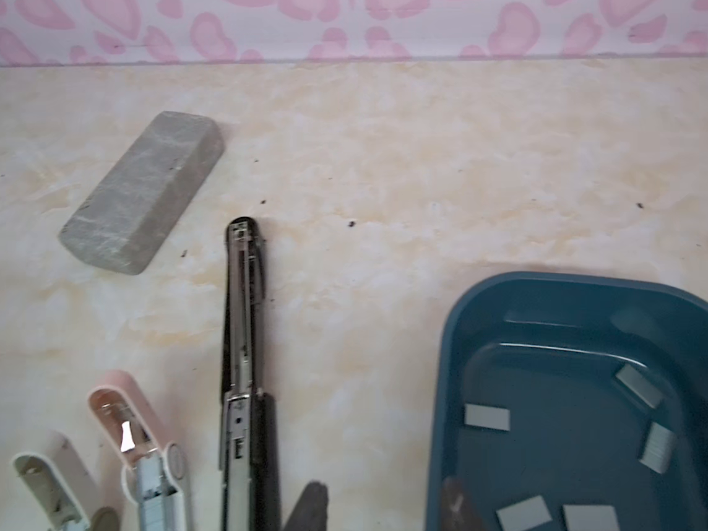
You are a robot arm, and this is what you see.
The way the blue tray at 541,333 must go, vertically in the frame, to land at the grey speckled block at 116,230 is up.
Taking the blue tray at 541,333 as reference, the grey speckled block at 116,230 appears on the left side in the photo.
